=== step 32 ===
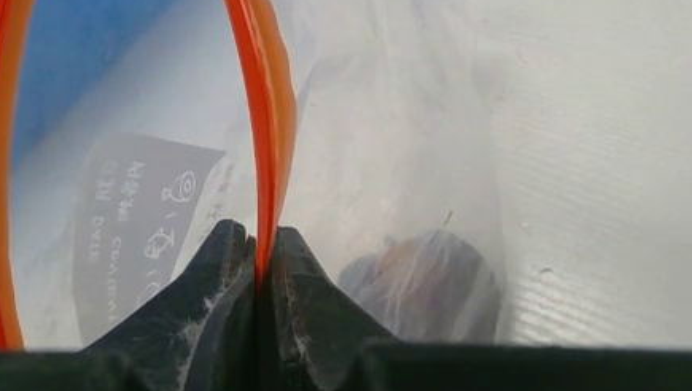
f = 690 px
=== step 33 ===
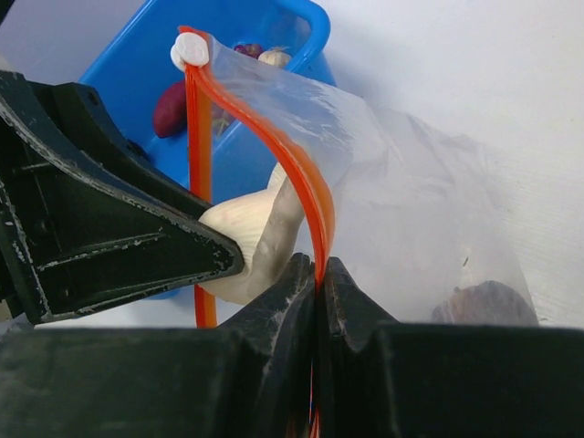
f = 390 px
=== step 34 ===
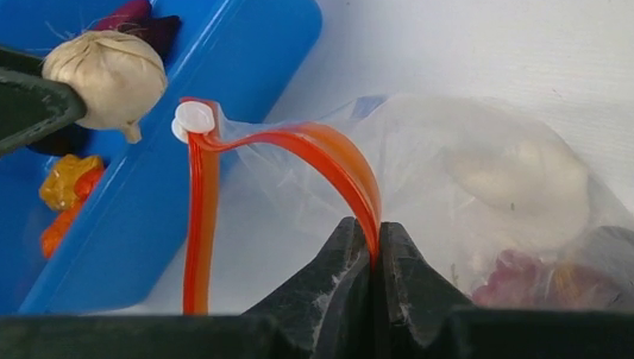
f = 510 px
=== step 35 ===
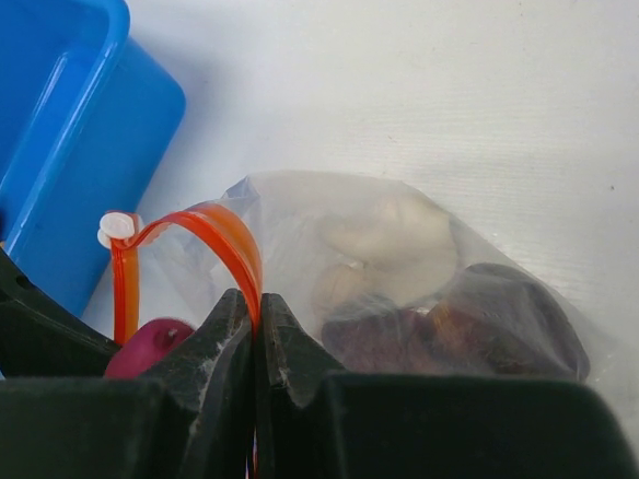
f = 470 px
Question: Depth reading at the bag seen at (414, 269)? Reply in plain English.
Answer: Its depth is about 13.5 inches.

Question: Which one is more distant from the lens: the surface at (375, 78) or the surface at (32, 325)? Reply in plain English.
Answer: The surface at (375, 78) is the farther one.

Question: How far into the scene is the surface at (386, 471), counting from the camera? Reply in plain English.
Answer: Depth: 1.2 inches.

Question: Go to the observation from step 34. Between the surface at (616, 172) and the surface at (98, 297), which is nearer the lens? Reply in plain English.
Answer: The closer one is the surface at (616, 172).

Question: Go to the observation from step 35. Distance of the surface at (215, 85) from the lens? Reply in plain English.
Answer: 18.0 inches or so.

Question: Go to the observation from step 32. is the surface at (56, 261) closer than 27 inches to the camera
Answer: Yes.

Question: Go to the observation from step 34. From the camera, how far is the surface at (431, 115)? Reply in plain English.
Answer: I'd say 15.2 inches.

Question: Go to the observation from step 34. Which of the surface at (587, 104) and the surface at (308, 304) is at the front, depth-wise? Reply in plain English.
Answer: The surface at (308, 304) is closer to the camera.

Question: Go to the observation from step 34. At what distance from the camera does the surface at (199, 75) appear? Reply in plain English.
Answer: About 15.0 inches.

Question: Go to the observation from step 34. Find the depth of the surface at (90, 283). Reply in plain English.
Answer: Looks like 17.0 inches.

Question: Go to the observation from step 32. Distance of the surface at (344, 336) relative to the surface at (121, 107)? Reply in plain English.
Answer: They're about 15.5 inches apart.

